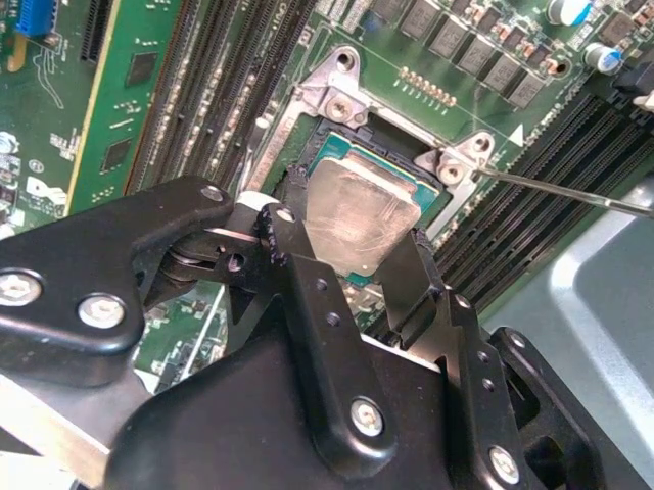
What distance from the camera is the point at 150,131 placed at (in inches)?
5.43

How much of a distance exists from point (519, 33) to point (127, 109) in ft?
0.394

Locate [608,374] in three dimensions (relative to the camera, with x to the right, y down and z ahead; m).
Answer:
(0.097, 0.045, 0.137)

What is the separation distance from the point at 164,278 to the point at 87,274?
0.033 meters

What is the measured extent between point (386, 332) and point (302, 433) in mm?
139

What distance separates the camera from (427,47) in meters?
0.122

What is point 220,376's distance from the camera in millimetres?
63

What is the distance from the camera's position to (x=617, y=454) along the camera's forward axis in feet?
0.283

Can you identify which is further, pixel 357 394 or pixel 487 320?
pixel 487 320

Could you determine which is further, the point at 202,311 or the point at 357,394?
the point at 202,311

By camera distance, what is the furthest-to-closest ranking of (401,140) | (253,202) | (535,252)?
(535,252) → (401,140) → (253,202)

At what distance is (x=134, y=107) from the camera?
0.123 meters

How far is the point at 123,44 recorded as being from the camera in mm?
100

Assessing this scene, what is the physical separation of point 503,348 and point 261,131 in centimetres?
10.2

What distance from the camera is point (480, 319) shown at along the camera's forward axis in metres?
0.191

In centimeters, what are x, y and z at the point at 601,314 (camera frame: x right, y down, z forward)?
(10.3, 2.7, 14.9)

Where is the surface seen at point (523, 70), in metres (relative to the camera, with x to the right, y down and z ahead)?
(0.062, -0.054, 0.126)

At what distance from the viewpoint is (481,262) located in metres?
0.172

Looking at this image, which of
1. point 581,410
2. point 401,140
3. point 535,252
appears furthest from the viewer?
point 535,252

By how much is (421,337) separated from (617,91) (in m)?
0.094

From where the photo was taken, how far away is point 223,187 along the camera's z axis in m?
0.152

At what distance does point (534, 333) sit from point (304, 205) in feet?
0.378

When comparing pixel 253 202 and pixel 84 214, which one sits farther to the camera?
pixel 253 202
